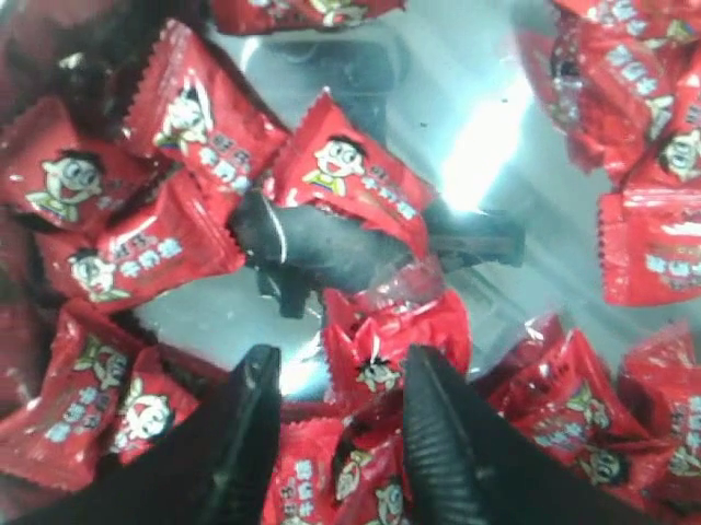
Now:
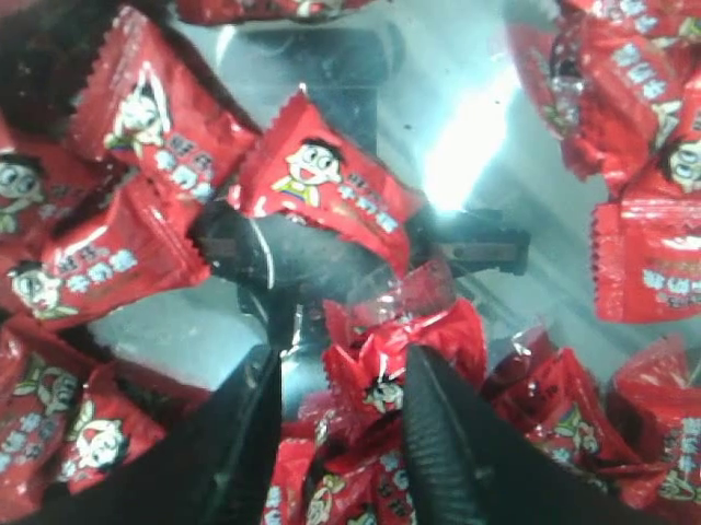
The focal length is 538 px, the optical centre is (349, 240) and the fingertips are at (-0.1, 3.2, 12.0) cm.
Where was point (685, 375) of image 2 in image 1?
[691, 358]
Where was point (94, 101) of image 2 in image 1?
[144, 104]
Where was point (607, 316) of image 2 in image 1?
[614, 300]
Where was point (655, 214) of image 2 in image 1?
[655, 203]
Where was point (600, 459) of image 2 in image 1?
[611, 435]
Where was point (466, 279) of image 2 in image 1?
[467, 271]
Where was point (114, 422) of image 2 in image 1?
[160, 398]
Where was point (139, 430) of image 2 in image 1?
[183, 405]
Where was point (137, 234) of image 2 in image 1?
[181, 224]
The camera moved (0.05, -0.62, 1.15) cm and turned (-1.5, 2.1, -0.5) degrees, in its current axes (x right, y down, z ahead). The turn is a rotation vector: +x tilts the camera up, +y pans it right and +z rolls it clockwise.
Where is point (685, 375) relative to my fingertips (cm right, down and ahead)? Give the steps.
In image 1: (691, 358)
Lens distortion: small
Corrected for the turn = (691, 358) rotated by (1.5, -2.1, 0.5) degrees = (661, 344)
Parallax in y = 344 - 375 = -31 px
Pixels from centre = 344 - 240 = 104 px
Depth = (focal length * move down - pixels from centre * move ahead) / parallax = (538 * (-0.62) - 104 * 1.15) / (-31) = (-333.56 - 119.6) / (-31) = -453.16 / (-31) = 14.6 cm
Right of the camera = (x - centre x) * depth / focal length = (685 - 349) * 14.6 / 538 = 9.1 cm
Down from the camera = (y - centre y) * depth / focal length = (375 - 240) * 14.6 / 538 = 3.7 cm
Offset = (right, down, depth) - fingertips = (9.1, 3.7, 14.6) - (-0.1, 3.2, 12.0) = (9.2, 0.5, 2.6) cm
Between the fingers? no
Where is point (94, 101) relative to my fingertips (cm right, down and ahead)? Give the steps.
In image 1: (144, 104)
Lens distortion: small
Corrected for the turn = (144, 104) rotated by (1.5, -2.1, 0.5) degrees = (121, 85)
Parallax in x = 121 - 94 = 27 px
Pixels from centre = 121 - 349 = -228 px
Depth = (focal length * move right - pixels from centre * move ahead) / parallax = (538 * 0.05 - (-228) * 1.15) / 27 = (26.9 - (-262.2)) / 27 = 289.1 / 27 = 10.7 cm
Right of the camera = (x - centre x) * depth / focal length = (94 - 349) * 10.7 / 538 = -5.1 cm
Down from the camera = (y - centre y) * depth / focal length = (101 - 240) * 10.7 / 538 = -2.8 cm
Offset = (right, down, depth) - fingertips = (-5.1, -2.8, 10.7) - (-0.1, 3.2, 12.0) = (-5.0, -6.0, -1.3) cm
Between the fingers? no
